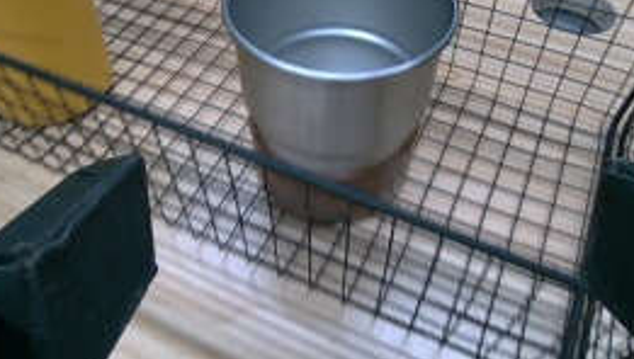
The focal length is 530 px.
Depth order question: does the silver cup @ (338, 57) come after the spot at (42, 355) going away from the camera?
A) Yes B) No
A
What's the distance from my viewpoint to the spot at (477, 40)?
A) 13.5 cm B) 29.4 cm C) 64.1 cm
B
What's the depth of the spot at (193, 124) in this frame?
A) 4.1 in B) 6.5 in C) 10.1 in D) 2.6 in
C
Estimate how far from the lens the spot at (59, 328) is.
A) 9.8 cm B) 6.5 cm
B
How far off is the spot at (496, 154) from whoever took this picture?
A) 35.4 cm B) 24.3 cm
B
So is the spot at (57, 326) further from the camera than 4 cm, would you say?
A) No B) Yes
B
